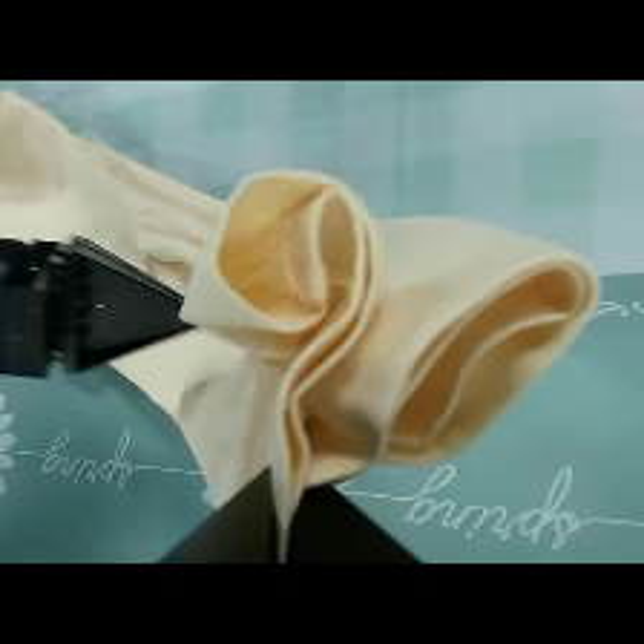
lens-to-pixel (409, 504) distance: 40 cm
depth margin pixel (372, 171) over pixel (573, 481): 7 cm
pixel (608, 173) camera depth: 36 cm
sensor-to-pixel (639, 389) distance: 35 cm
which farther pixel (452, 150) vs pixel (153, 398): Pixel (153, 398)
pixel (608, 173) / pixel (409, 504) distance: 22 cm
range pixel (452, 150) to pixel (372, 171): 5 cm
